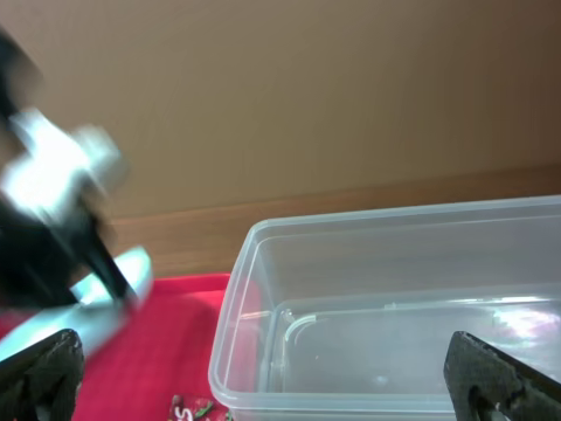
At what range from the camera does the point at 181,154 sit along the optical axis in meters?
0.592

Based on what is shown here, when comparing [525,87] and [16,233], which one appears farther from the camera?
[525,87]

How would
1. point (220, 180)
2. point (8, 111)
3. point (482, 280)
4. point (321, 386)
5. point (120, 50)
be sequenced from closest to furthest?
point (8, 111) < point (321, 386) < point (482, 280) < point (120, 50) < point (220, 180)

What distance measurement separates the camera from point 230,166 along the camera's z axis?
60.1 cm

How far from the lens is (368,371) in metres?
0.302

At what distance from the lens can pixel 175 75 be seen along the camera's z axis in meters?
0.540

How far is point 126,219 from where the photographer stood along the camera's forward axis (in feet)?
2.075

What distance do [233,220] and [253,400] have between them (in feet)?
1.343

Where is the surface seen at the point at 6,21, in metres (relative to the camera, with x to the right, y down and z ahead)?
(-0.383, -0.264, 0.507)

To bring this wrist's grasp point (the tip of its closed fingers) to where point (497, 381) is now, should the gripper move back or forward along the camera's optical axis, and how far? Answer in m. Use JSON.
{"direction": "back", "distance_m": 0.018}

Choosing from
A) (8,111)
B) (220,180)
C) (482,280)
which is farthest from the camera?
(220,180)

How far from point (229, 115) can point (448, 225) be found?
36.4cm

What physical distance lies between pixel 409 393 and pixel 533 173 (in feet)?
1.520

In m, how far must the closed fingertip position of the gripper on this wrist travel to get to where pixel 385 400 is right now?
0.109

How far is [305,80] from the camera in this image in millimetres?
543

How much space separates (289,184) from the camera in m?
0.613

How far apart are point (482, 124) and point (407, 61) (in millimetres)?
150

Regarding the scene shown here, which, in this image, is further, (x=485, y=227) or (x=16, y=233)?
(x=485, y=227)

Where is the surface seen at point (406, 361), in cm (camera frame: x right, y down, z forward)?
(9.9, 12.0, 30.3)

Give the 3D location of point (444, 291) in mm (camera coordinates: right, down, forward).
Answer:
(148, 74, 349)

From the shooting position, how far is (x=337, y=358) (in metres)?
0.316

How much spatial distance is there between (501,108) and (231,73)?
1.288 feet

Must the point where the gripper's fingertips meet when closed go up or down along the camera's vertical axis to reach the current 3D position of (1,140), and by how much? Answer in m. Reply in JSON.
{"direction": "up", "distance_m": 0.072}

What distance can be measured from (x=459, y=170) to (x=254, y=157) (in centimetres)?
32.1

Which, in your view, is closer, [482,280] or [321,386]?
[321,386]

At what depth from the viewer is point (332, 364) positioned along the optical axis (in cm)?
31.2

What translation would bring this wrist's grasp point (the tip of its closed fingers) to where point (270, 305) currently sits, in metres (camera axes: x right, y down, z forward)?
(-0.005, 0.054, 0.258)
